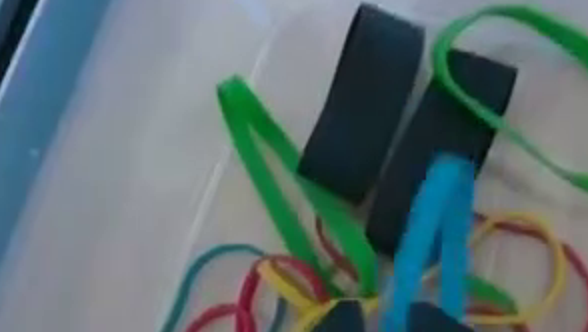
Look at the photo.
the spot at x=401, y=65 depth estimate: 0.162 m
closer one (the spot at x=443, y=39, the spot at x=311, y=99): The spot at x=443, y=39
the spot at x=567, y=55 distance from viewpoint: 0.178 m
direct distance the spot at x=419, y=229–the spot at x=311, y=99: 0.061 m
the spot at x=419, y=229 camera depth: 0.146 m
the spot at x=195, y=321 depth value: 0.179 m
